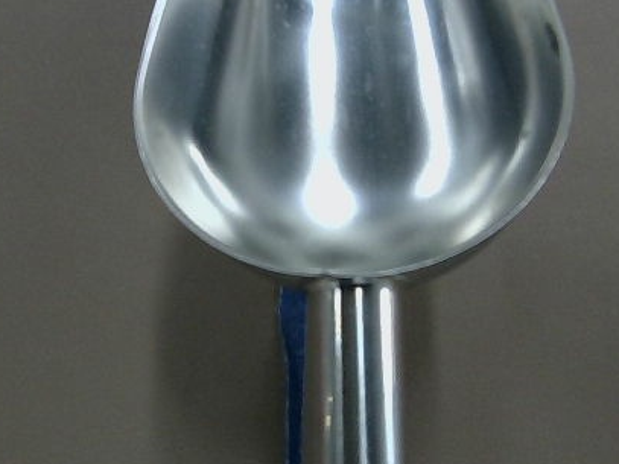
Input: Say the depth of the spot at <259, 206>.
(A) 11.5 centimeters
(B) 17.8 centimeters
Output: (B)
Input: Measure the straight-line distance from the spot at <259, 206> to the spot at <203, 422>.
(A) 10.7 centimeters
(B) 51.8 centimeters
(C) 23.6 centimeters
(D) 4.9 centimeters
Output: (A)
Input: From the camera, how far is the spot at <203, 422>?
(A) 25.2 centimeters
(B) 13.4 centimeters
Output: (A)
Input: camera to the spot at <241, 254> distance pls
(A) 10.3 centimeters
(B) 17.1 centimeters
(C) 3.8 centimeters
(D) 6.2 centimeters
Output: (B)
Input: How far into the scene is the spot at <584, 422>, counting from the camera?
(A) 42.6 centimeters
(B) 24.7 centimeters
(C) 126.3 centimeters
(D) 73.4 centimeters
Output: (B)
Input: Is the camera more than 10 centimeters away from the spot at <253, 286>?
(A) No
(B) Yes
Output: (B)
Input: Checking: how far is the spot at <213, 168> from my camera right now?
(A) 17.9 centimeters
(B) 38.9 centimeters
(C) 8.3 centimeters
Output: (A)
